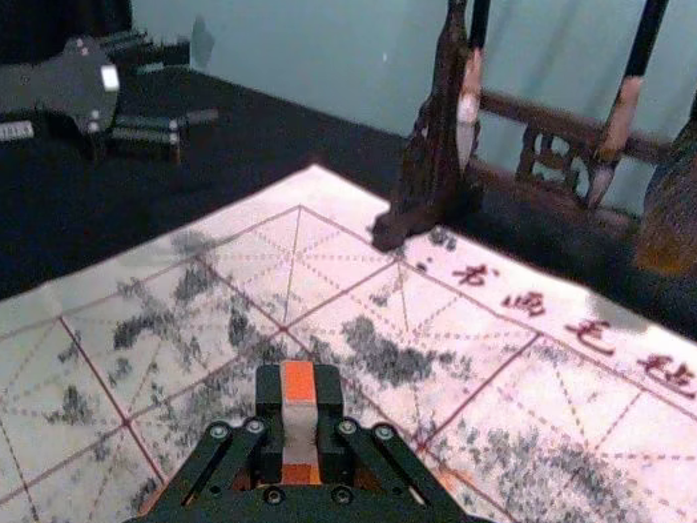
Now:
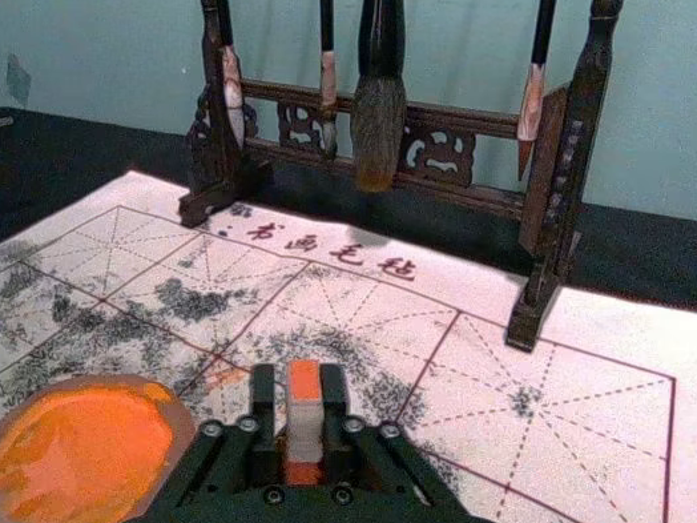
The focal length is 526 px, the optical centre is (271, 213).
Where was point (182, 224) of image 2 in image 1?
[373, 245]
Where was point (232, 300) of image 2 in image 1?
[436, 365]
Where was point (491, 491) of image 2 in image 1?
out of view
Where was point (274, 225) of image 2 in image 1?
[486, 269]
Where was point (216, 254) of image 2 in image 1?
[414, 295]
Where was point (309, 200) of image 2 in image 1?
[529, 241]
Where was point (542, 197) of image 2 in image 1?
out of view
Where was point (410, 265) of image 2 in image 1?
[685, 372]
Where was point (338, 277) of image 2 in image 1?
[580, 367]
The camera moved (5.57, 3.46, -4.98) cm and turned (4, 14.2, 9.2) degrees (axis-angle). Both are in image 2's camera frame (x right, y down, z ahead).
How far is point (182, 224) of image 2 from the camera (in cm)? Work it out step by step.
In image 1: (373, 245)
Lens distortion: small
Without the rotation = (373, 245) rotated by (-4, -14.2, -9.2) degrees = (249, 275)
Parallax in x = 249 − 182 = 67 px
Pixels from centre = 249 − 271 = -22 px
Depth = (focal length × move right − pixels from centre × move ahead) ÷ parallax = (526 × 5.57 − (-22) × (-4.98)) ÷ 67 = (2929.82 − 109.56) ÷ 67 = 2820.26 ÷ 67 = 42.1 cm
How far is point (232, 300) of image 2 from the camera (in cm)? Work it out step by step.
In image 1: (436, 365)
Lens distortion: small
Without the rotation = (436, 365) rotated by (-4, -14.2, -9.2) degrees = (327, 379)
Parallax in x = 327 − 232 = 95 px
Pixels from centre = 327 − 271 = 56 px
Depth = (focal length × move right − pixels from centre × move ahead) ÷ parallax = (526 × 5.57 − 56 × (-4.98)) ÷ 95 = (2929.82 − (-278.88)) ÷ 95 = 3208.7 ÷ 95 = 33.8 cm
